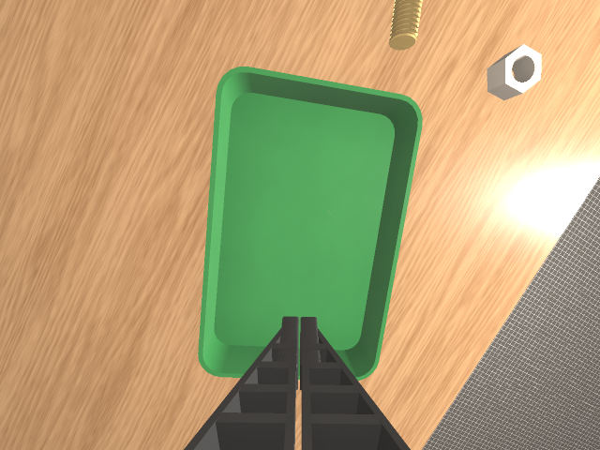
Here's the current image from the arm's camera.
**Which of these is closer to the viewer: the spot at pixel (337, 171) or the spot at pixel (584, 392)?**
spot at pixel (337, 171)

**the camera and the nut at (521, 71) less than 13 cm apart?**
no

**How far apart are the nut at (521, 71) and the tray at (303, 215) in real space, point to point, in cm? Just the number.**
22.3

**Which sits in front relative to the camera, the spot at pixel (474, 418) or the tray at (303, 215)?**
tray at (303, 215)

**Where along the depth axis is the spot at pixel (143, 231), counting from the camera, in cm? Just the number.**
20.1

